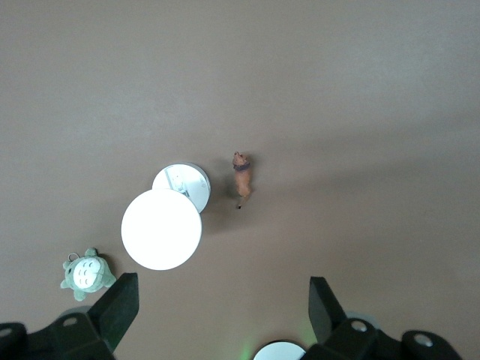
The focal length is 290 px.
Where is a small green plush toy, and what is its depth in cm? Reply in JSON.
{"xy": [87, 273], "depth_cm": 60.3}
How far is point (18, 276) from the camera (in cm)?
66.6
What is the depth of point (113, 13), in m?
0.559
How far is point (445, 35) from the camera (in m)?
0.577
